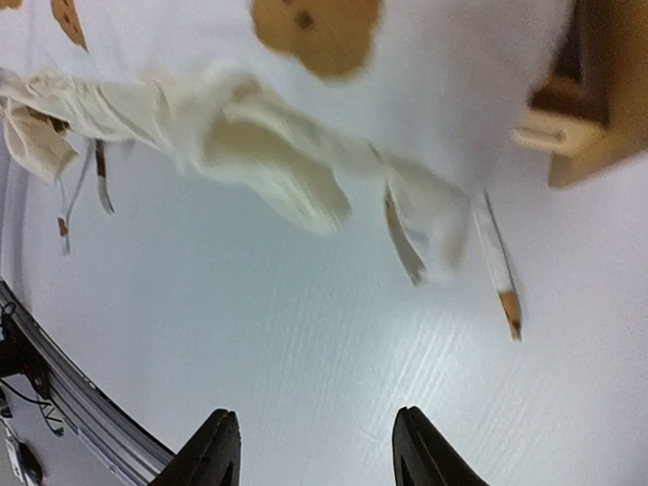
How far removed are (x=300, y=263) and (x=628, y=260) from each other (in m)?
0.223

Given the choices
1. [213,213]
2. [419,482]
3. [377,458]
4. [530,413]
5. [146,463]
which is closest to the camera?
[419,482]

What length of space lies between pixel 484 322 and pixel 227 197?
0.688 feet

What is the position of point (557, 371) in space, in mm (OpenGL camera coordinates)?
(150, -82, -189)

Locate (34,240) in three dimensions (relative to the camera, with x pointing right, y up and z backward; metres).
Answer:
(-0.448, 0.003, -0.434)

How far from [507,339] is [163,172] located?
1.020ft

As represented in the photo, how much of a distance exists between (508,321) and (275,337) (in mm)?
167

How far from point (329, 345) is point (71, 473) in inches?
23.13

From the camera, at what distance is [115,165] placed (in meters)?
0.338

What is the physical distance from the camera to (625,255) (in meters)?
0.170

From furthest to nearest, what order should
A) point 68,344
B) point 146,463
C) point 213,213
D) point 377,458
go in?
1. point 68,344
2. point 146,463
3. point 213,213
4. point 377,458

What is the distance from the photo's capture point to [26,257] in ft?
1.479

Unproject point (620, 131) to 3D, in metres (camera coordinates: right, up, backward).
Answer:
(0.100, 0.037, -0.089)

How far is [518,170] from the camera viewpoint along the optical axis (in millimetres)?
196

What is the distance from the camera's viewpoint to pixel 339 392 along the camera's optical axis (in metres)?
0.248

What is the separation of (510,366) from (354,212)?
14.6cm

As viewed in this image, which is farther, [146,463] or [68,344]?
[68,344]

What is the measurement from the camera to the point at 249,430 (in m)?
0.283

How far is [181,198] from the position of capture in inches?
11.75

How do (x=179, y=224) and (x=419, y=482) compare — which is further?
(x=179, y=224)

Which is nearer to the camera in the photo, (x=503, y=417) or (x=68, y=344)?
(x=503, y=417)

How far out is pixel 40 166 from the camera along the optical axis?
24.4 centimetres

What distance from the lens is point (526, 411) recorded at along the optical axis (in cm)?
19.7
